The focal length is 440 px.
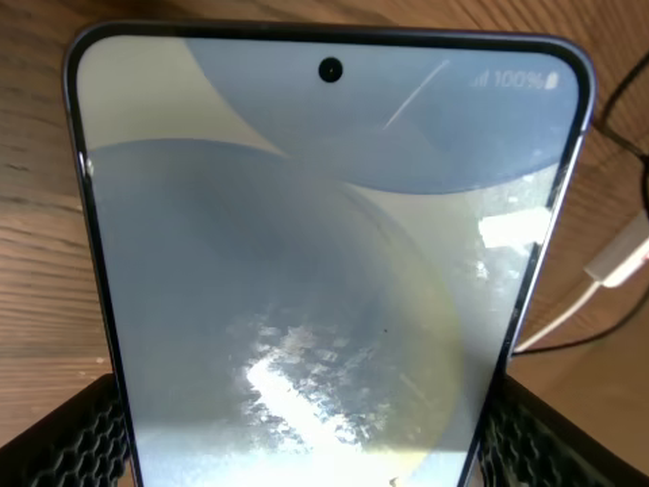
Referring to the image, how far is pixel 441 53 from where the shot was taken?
0.060 metres

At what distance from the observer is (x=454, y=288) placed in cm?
7.5

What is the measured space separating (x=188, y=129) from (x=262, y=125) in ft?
0.036

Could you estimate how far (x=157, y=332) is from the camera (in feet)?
0.256

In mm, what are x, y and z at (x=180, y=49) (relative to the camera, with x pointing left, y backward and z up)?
(20, -59, 27)

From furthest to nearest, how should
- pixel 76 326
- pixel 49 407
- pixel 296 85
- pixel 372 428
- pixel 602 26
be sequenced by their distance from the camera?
pixel 602 26 → pixel 49 407 → pixel 76 326 → pixel 372 428 → pixel 296 85

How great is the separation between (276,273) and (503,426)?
0.049m

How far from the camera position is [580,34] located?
223mm

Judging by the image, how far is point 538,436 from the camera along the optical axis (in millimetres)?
71

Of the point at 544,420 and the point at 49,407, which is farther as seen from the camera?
the point at 49,407

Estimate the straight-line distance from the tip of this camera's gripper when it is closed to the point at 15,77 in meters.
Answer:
0.109

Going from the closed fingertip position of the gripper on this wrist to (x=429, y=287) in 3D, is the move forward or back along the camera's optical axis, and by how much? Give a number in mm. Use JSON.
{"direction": "back", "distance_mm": 20}

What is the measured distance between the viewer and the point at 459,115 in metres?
0.063

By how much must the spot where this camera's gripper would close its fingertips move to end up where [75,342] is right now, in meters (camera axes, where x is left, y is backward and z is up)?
(0.099, -0.086, -0.009)

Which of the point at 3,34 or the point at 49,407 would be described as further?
the point at 49,407

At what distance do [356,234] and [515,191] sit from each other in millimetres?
25

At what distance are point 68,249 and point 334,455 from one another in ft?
0.389

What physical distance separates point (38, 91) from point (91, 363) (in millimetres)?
127

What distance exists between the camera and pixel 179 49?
0.059m

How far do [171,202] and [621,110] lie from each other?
32.3cm

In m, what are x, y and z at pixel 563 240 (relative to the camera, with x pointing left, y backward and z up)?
(-0.206, -0.396, 0.003)

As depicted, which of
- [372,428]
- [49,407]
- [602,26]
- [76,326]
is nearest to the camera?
[372,428]

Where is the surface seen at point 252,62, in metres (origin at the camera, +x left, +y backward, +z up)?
(0.010, -0.060, 0.025)

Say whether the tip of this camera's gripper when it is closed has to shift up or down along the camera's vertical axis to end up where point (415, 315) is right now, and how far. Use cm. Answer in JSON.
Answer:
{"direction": "up", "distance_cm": 2.1}

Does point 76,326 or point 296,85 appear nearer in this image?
point 296,85

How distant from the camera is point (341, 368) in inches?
3.26

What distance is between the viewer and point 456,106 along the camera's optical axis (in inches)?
2.46
